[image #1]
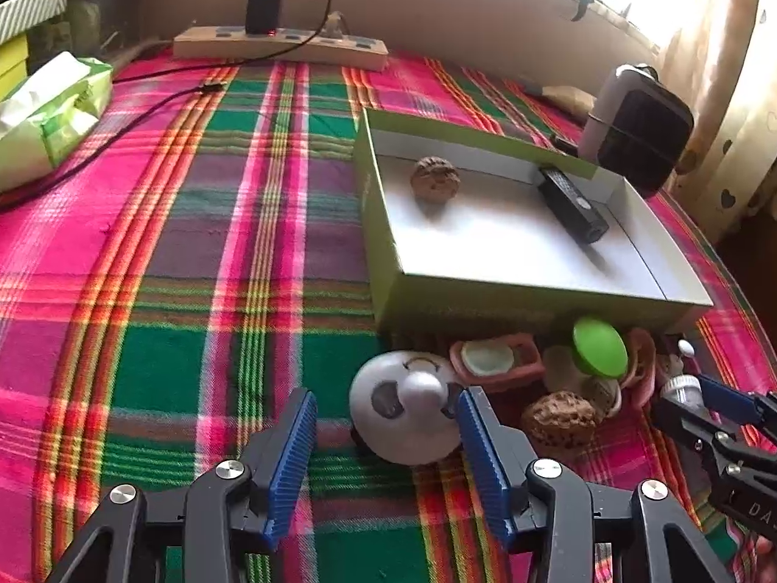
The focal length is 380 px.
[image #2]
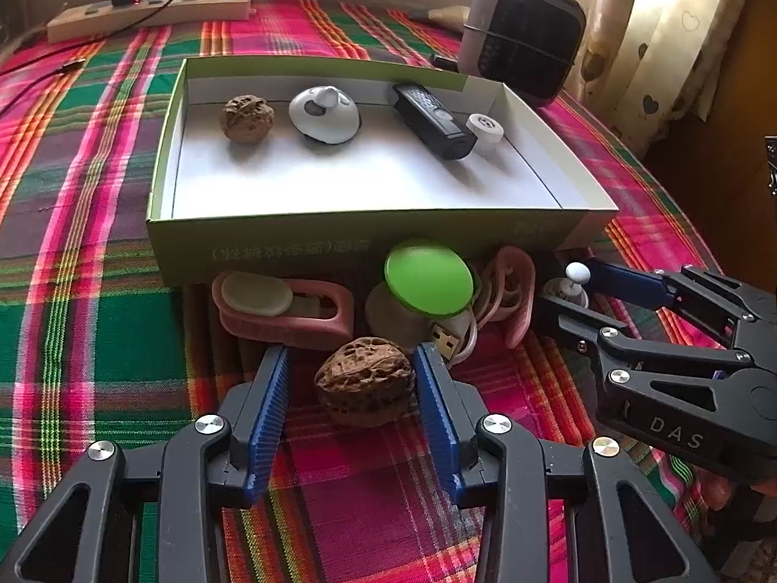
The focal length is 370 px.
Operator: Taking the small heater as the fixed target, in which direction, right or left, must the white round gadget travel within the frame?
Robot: right
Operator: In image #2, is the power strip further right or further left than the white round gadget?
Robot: left
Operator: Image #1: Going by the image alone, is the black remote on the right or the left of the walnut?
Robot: right
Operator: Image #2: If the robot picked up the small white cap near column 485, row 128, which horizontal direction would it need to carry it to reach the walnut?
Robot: left
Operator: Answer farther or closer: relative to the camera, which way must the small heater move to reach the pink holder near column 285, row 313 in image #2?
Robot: closer
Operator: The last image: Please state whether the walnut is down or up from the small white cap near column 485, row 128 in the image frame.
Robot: down
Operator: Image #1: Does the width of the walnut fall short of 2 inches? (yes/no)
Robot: Yes
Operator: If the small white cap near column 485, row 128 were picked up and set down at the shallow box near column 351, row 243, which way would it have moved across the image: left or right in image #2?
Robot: left
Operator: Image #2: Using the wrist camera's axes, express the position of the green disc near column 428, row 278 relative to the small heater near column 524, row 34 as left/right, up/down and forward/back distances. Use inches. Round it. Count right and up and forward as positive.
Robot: [-5, -8, -6]
